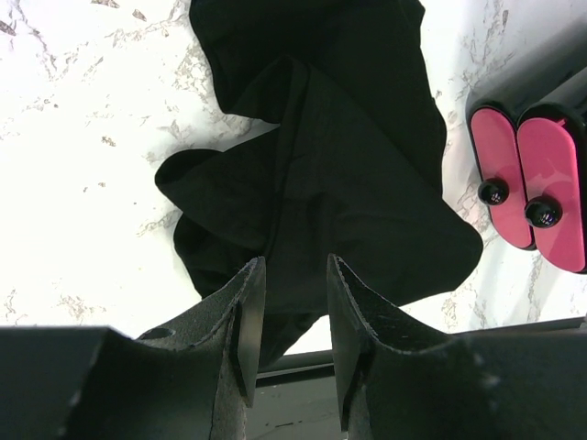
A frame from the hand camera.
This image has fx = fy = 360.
The black cloth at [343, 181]: nearer than 0.06 meters to the end effector's fingertips? (yes/no)
No

